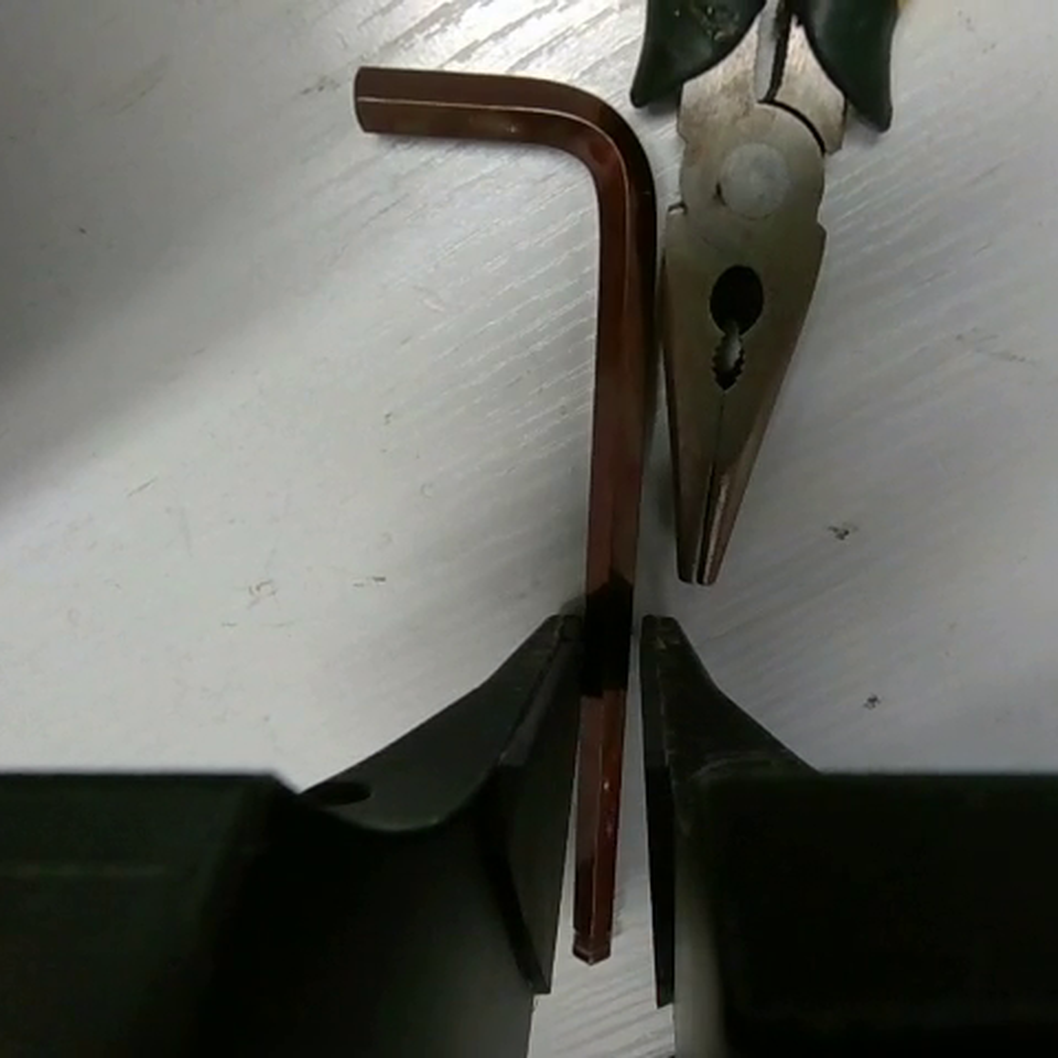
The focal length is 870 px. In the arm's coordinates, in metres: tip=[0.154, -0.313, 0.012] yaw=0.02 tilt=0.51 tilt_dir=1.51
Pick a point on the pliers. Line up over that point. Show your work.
Pliers: at (768, 78)
Spot straight below the gripper: (608, 634)
Offset right in the image ≈ 0.021 m
Offset up in the image ≈ 0.084 m
Image right, in the arm's axes = (cos(yaw), sin(yaw)) = (cos(0.02), sin(0.02)) = (1.000, 0.020)
Image up, in the arm's axes = (-sin(yaw), cos(yaw)) = (-0.020, 1.000)
Move = offset right * image right + offset up * image up = 0.021 * (1.000, 0.020) + 0.084 * (-0.020, 1.000) = (0.019, 0.084) m
New position = tip + move = (0.154, -0.313) + (0.019, 0.084) = (0.173, -0.229) m
Distance to move = sqrt(0.019^2 + 0.084^2) = 0.086 m
Lined up to begin with (within 0.02 m)? 0.086 >= 0.02, so no
